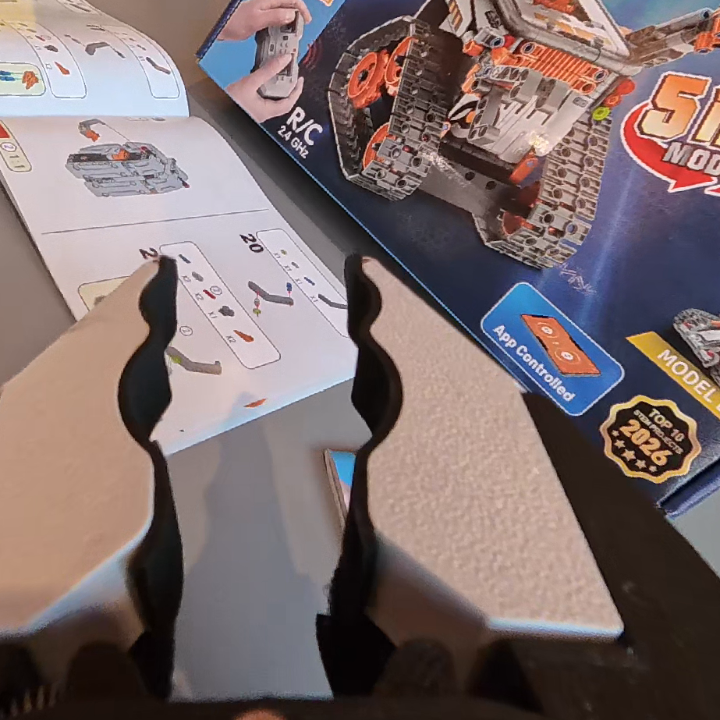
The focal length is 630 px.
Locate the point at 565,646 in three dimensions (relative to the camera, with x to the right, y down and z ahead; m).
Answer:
(0.019, 0.028, 0.067)

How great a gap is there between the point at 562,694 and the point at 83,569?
4.9 cm

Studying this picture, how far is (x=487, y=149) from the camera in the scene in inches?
10.69

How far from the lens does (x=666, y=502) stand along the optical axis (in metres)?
0.250

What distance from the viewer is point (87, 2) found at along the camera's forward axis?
380mm

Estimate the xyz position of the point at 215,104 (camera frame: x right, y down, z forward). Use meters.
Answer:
(-0.090, -0.156, 0.363)

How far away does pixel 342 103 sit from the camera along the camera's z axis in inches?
11.80

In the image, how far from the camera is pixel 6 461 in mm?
77

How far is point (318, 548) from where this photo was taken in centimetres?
20.0

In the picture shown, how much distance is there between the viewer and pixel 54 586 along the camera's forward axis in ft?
0.212

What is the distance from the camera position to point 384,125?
0.291 m

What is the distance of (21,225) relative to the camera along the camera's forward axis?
0.747 feet

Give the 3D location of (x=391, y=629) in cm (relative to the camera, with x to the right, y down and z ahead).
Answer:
(0.3, 3.2, 8.0)
